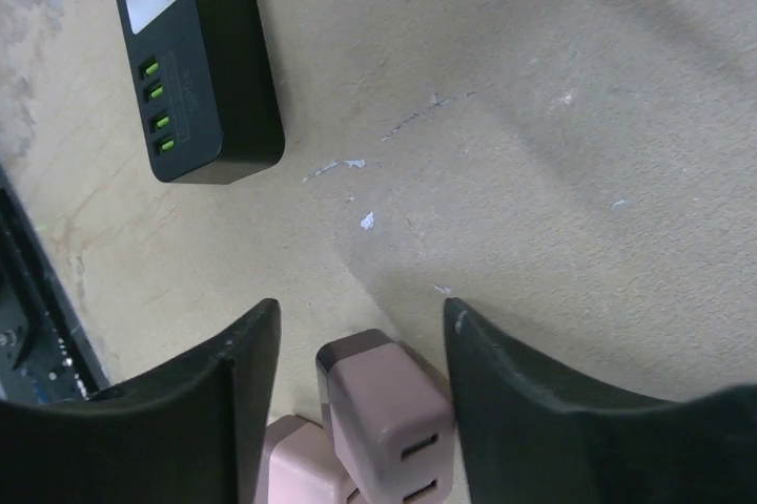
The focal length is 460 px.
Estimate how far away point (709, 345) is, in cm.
11.5
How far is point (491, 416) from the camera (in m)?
0.091
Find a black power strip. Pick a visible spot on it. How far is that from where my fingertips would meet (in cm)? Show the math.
Where the fingertips would meet: pixel (362, 306), depth ≈ 15.0 cm
Black power strip: pixel (196, 42), depth ≈ 16.4 cm
Forward = object depth − fingertip depth = 16.4 − 15.0 = 1.4 cm
Right of the fingertips ≈ -6.0 cm
Down from the fingertips ≈ -9.4 cm
Straight-line distance = √(forward² + right² + down²) = √(1.4² + (-6.0)² + (-9.4)²) = 11.2 cm
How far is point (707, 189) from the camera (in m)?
0.111
